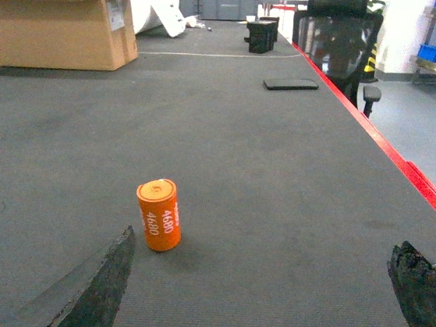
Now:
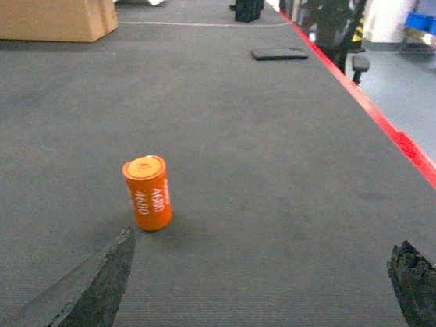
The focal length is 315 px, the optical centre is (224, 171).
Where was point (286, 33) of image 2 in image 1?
[298, 65]
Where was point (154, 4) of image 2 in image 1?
[172, 36]
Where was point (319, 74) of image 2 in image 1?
[329, 104]
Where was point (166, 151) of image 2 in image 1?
[178, 175]
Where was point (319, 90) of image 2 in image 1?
[328, 119]
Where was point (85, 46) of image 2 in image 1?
[106, 74]
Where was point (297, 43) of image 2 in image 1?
[308, 74]
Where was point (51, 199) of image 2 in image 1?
[68, 218]
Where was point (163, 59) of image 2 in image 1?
[179, 88]
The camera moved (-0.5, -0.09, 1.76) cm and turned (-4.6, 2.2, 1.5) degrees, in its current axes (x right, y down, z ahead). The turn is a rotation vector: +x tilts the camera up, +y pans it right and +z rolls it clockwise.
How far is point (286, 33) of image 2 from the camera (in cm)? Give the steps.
Same point in image 1: (298, 65)
Lens distortion: small
Without the rotation = (298, 65) rotated by (4.6, -2.2, -1.5) degrees = (284, 35)
Parallax in x = 284 − 286 = -2 px, too small to triangulate
Depth by eye ≈ 124.4 cm
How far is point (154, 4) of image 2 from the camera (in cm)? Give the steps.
Same point in image 1: (172, 36)
Lens distortion: small
Without the rotation = (172, 36) rotated by (4.6, -2.2, -1.5) degrees = (153, 5)
Parallax in x = 153 − 154 = -1 px, too small to triangulate
Depth by eye ≈ 174.6 cm
